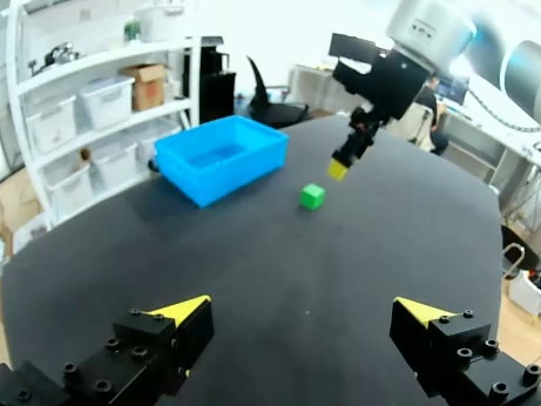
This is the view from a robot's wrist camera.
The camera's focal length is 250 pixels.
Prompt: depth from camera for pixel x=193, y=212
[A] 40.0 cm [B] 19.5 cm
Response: [A] 40.0 cm

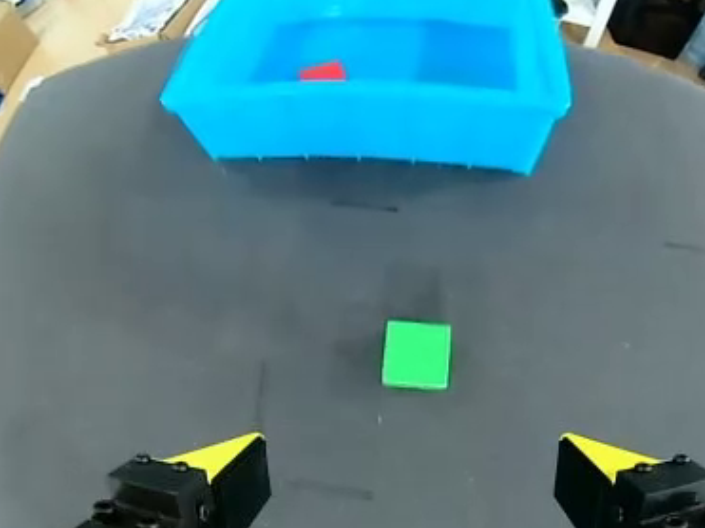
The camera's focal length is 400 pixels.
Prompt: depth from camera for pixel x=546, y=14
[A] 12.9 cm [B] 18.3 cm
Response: [B] 18.3 cm

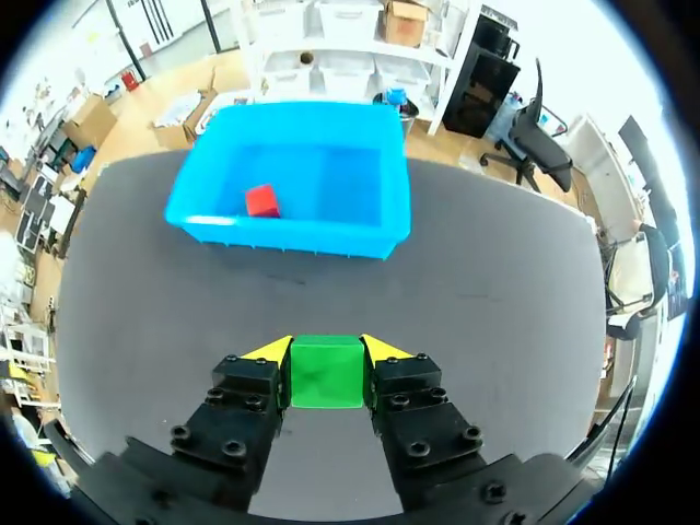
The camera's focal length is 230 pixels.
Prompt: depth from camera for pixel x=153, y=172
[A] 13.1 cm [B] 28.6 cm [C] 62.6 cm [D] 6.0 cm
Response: [B] 28.6 cm

